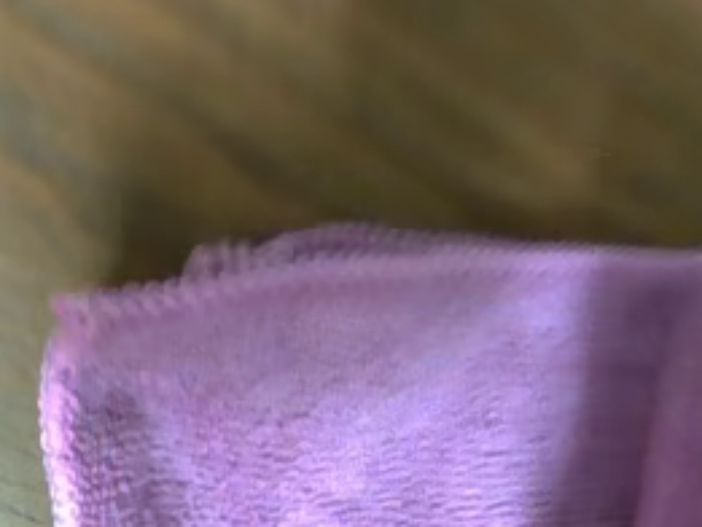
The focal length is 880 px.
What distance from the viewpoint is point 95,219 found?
5.30 inches

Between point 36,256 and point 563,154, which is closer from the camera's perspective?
point 36,256

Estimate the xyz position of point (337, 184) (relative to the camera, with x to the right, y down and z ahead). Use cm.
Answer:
(-0.3, -1.3, 14.8)

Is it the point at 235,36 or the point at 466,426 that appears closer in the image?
the point at 235,36

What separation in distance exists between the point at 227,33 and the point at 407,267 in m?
0.049

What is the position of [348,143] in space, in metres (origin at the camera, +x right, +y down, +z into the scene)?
(-0.001, -0.020, 0.147)

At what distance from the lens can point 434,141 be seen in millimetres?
153

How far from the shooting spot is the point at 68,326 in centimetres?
13.5

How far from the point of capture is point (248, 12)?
0.139 metres

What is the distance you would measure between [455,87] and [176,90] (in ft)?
0.159

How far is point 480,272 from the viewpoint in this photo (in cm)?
15.7

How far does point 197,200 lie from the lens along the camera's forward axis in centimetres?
14.0

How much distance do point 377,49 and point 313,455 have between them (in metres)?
0.069

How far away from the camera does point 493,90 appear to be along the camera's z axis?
0.155 metres

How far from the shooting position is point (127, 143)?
13.5 cm

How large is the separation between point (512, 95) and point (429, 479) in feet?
0.231

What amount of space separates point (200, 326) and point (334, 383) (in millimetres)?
25

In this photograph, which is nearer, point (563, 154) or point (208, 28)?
point (208, 28)

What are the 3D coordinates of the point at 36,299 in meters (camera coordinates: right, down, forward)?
(-0.049, 0.006, 0.133)

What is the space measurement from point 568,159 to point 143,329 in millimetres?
82

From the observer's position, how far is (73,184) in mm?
133
